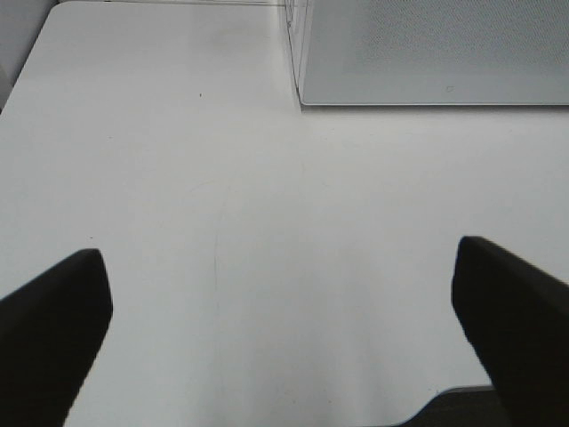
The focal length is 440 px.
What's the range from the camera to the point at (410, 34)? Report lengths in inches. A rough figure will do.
18
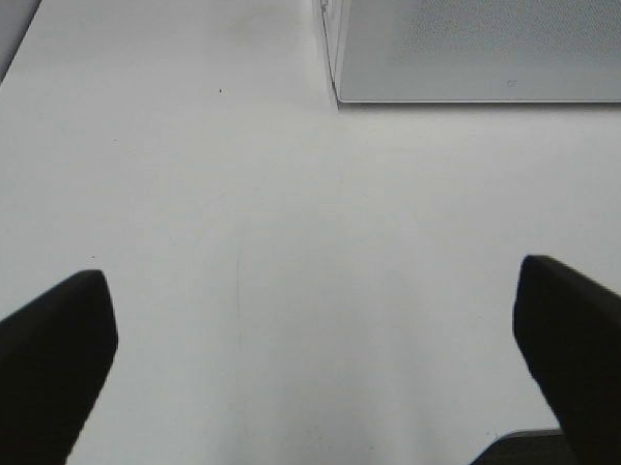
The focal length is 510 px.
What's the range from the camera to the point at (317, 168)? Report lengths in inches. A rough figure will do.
19
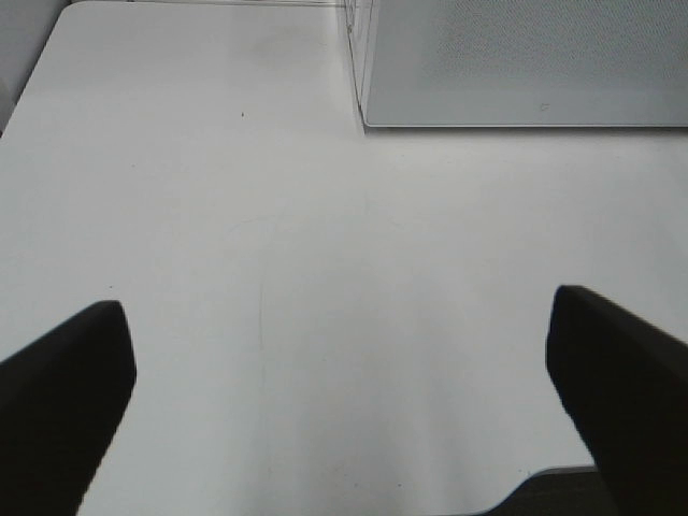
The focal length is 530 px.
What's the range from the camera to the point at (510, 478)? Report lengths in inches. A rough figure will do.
12
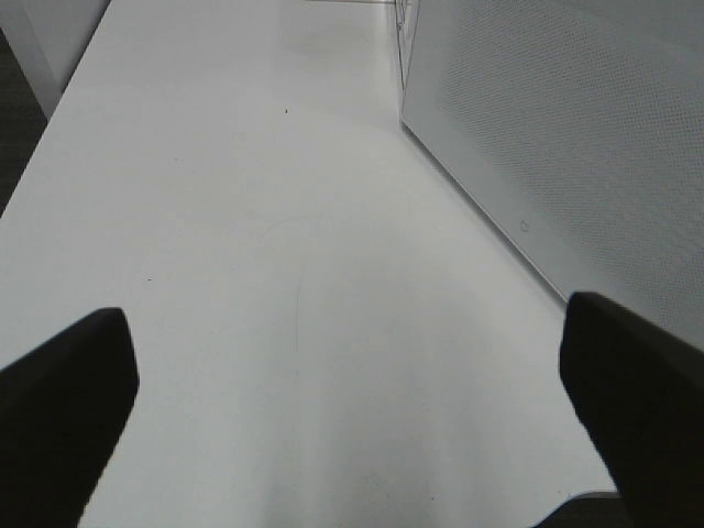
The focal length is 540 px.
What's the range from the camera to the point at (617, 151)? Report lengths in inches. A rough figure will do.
13
